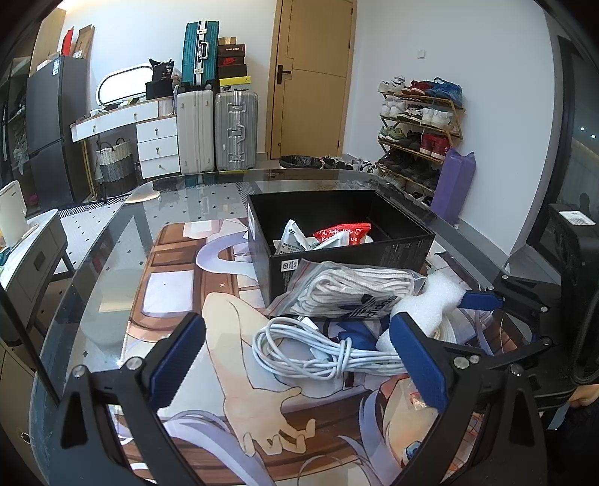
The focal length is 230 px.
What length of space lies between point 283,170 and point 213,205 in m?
0.277

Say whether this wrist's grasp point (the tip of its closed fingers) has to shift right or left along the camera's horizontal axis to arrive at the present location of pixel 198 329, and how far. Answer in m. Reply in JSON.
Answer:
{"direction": "left", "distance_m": 0.049}

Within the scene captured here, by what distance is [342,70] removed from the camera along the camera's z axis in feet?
6.560

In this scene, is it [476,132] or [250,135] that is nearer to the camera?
[476,132]

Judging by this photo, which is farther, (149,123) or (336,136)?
(336,136)

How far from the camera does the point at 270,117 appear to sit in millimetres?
2105

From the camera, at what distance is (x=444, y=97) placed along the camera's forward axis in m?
1.014

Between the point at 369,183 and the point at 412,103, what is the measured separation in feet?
4.492

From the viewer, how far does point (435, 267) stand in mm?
290

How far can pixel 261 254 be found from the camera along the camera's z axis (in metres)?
0.189

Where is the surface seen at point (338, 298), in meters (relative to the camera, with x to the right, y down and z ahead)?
(0.030, 0.037, 0.169)

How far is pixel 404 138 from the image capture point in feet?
4.912

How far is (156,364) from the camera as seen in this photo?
0.206ft

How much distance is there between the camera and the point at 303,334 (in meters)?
0.170

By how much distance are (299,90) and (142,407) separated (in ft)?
8.591

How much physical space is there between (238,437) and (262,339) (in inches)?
3.29

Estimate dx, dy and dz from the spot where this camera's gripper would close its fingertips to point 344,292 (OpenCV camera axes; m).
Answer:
(0.034, -0.002, 0.035)

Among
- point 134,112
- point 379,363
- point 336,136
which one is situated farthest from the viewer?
point 336,136

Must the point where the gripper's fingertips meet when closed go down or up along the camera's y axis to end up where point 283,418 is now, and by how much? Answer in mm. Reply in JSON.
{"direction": "down", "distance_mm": 84}

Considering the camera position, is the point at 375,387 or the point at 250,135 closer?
the point at 375,387

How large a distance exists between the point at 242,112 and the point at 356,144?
1.381m

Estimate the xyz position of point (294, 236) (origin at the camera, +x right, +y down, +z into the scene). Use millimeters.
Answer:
(-4, -12, 225)

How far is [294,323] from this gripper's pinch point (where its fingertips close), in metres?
0.054

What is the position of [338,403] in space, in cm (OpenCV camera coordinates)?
(3.0, 11.5, 14.1)

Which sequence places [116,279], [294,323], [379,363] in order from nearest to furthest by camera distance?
[379,363], [294,323], [116,279]

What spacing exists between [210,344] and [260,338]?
0.044 meters

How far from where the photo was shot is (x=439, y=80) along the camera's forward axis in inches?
42.45
